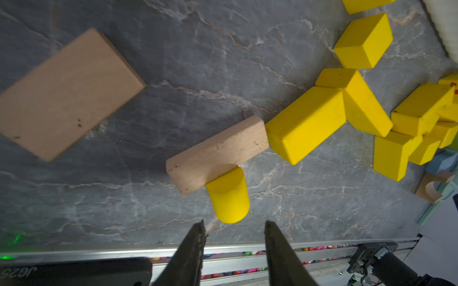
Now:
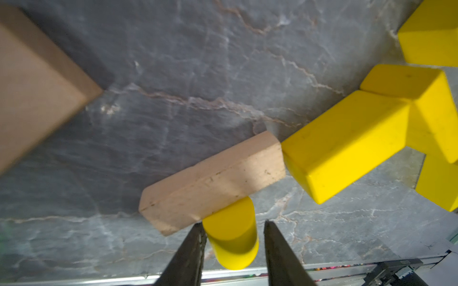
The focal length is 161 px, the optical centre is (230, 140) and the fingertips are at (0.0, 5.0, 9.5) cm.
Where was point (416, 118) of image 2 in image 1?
[350, 102]
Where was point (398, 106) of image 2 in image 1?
[336, 92]
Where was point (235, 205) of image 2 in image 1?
[233, 170]
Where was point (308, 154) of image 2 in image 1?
[282, 127]
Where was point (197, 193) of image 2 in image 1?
[207, 158]
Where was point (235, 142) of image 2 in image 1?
[231, 124]
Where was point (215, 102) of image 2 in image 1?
[218, 94]
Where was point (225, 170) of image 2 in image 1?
[227, 140]
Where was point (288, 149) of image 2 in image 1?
[269, 127]
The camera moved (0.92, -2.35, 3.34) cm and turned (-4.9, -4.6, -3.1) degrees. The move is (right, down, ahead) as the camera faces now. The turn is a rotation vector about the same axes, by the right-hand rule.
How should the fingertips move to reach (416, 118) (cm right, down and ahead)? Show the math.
Match in image 1: (350, 102)
Lens distortion: small
Corrected for the turn = (350, 102) rotated by (4.9, 4.6, 3.1) degrees = (377, 92)
Disparity in x = 377 - 416 = -39 px
Pixels from centre = 377 - 230 = 147 px
Depth = (focal length * move right - pixels from centre * move ahead) / disparity = (161 * 0.92 - 147 * 3.34) / (-39) = (148.12 - 490.98) / (-39) = -342.86 / (-39) = 8.8 cm
Right of the camera = (x - centre x) * depth / focal length = (416 - 230) * 8.8 / 161 = 10.2 cm
Down from the camera = (y - centre y) * depth / focal length = (118 - 140) * 8.8 / 161 = -1.2 cm
Offset = (right, down, depth) - fingertips = (10.2, -1.2, 8.8) - (0.0, 5.0, 9.5) = (10.2, -6.2, -0.7) cm
Is that point where the fingertips would close? no
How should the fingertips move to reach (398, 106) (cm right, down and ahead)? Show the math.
Match in image 1: (336, 92)
Lens distortion: small
Corrected for the turn = (336, 92) rotated by (4.9, 4.6, 3.1) degrees = (362, 80)
Disparity in x = 362 - 398 = -36 px
Pixels from centre = 362 - 230 = 132 px
Depth = (focal length * move right - pixels from centre * move ahead) / disparity = (161 * 0.92 - 132 * 3.34) / (-36) = (148.12 - 440.88) / (-36) = -292.76 / (-36) = 8.1 cm
Right of the camera = (x - centre x) * depth / focal length = (398 - 230) * 8.1 / 161 = 8.5 cm
Down from the camera = (y - centre y) * depth / focal length = (106 - 140) * 8.1 / 161 = -1.7 cm
Offset = (right, down, depth) - fingertips = (8.5, -1.7, 8.1) - (0.0, 5.0, 9.5) = (8.5, -6.7, -1.4) cm
Is that point where the fingertips would close? no
